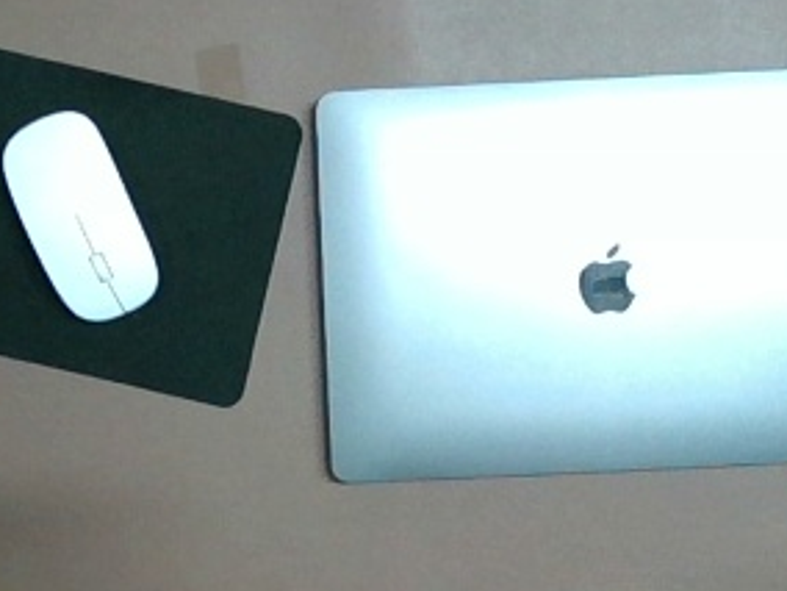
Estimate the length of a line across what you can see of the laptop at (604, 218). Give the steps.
Real span: about 20.9 cm
Edge pixels: (598, 81), (616, 469)
Span in the image = sqrt((616 - 598)^2 + (469 - 81)^2) = 388 px
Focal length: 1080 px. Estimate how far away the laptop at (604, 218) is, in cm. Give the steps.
Depth = focal length * real span / span in the image = 1080 * 20.9 / 388 = 58.2 cm
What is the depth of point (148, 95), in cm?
58.0
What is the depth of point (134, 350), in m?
0.600
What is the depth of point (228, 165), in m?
0.584
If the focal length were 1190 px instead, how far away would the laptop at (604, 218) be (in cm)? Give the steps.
Depth = focal length * real span / span in the image = 1190 * 20.9 / 388 = 64.1 cm
